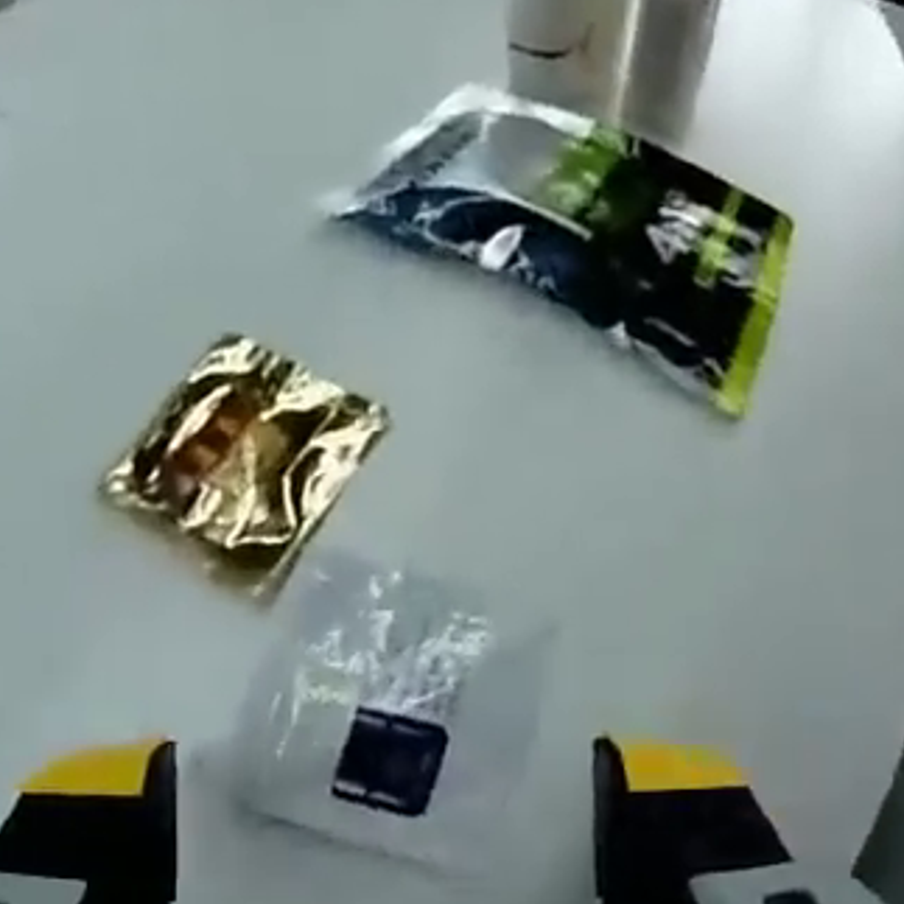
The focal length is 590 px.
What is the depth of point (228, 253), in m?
0.194
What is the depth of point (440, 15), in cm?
28.5
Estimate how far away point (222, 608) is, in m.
0.142
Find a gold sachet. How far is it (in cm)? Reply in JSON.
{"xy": [250, 449], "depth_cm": 16.0}
